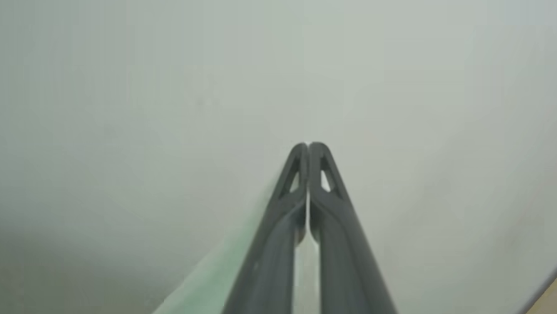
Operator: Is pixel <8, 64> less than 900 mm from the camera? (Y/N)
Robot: Y
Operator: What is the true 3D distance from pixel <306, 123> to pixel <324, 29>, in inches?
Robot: roughly 7.0 in
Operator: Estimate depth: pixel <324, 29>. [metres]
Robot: roughly 0.538 m
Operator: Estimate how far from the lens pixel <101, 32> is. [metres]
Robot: roughly 0.451 m
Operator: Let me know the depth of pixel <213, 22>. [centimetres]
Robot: roughly 48.7 cm
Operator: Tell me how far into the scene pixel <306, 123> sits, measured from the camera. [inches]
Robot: roughly 23.4 in
